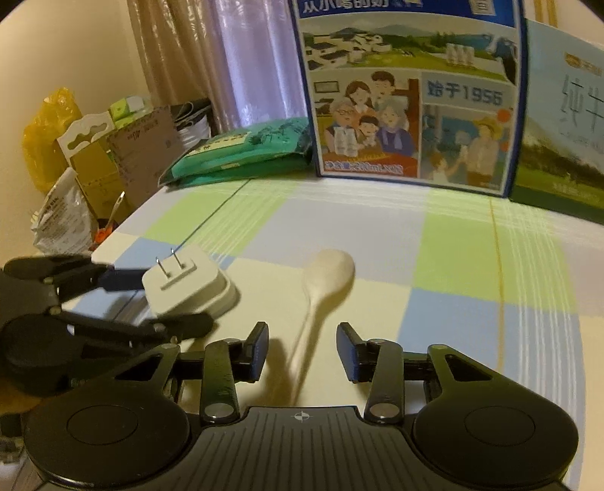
> farther from camera: point column 211, row 181 than point column 463, row 120? (Y/N)
Y.
> how much further is point column 153, row 243 than point column 99, row 365 from the cam
Answer in meters.
0.187
> How far is point column 239, row 65 from me, looking through this camera in meters?
1.067
> I want to know how far point column 211, row 181 is from point column 153, row 243. Answer in meters.
0.123
